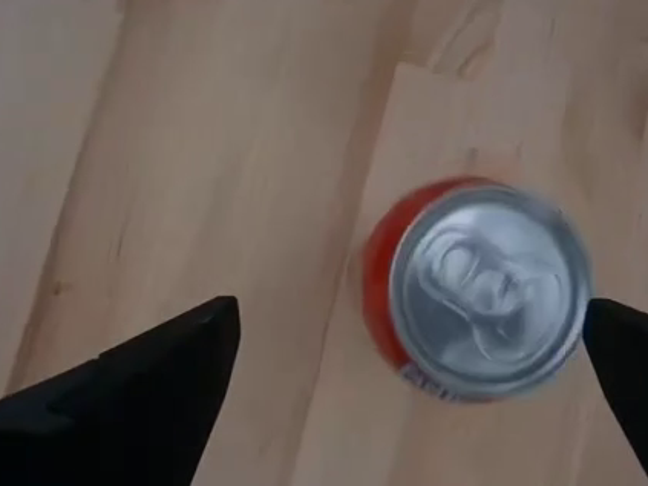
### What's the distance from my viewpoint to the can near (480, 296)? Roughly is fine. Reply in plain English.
I'd estimate 5 inches.

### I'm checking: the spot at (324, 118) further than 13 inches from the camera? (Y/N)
N.

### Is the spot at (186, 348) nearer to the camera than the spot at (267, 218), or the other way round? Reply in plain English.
That's the spot at (186, 348).

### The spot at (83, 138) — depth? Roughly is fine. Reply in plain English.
10 inches.

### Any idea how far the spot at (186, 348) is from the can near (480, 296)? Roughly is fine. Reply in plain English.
That's roughly 3 inches.

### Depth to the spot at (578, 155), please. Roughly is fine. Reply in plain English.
10 inches from the camera.

